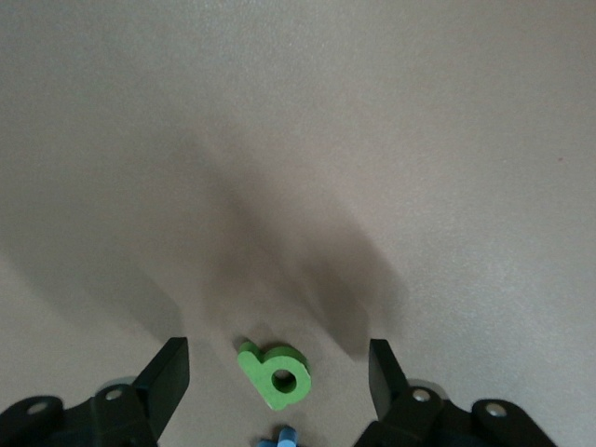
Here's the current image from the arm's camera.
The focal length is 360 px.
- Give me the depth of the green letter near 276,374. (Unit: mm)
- I'd say 162 millimeters.
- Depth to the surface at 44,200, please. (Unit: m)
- 0.151 meters, roughly.
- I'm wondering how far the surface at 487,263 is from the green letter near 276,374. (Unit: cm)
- Around 10.3 centimeters, point to point.
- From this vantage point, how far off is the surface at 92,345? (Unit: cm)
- The camera is 16.4 centimeters from the surface at 92,345.
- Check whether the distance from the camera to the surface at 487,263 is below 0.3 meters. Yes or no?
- Yes.
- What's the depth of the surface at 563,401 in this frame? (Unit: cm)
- 15.9 centimeters, roughly.
